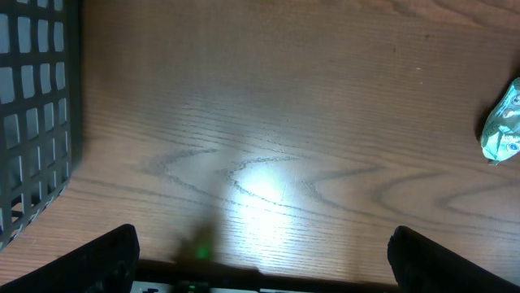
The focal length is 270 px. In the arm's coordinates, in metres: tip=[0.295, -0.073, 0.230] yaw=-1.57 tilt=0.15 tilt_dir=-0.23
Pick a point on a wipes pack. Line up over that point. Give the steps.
Wipes pack: pixel (503, 122)
Where the gripper would land: (254, 114)
Gap right in the image ≈ 0.295 m
Gap up in the image ≈ -0.003 m
Image right, in the arm's axes = (cos(yaw), sin(yaw)) = (cos(-1.57), sin(-1.57)) = (0.001, -1.000)
Image up, in the arm's axes = (-sin(yaw), cos(yaw)) = (1.000, 0.001)
Move = gap right · image right + gap up · image up = 0.295 · (0.001, -1.000) + (-0.003) · (1.000, 0.001) = (-0.003, -0.295) m
Goal = tip + move = (0.295, -0.073) + (-0.003, -0.295) = (0.292, -0.368) m
Distance to move = √((-0.003)² + (-0.295)²) = 0.295 m
Already lined up (within 0.02 m)? 0.295 ≥ 0.02, so no
